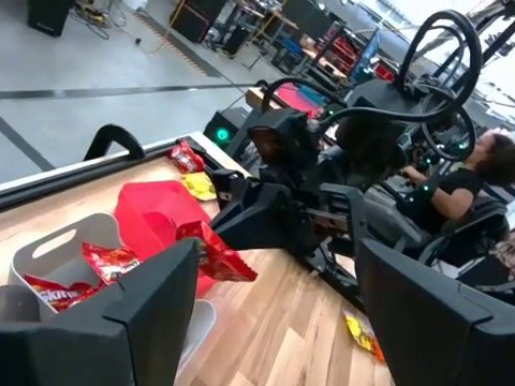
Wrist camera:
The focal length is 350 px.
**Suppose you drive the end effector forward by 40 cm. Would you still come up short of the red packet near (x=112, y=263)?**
no

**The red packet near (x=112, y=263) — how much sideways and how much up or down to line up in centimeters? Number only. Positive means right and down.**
[-17.0, +15.6]

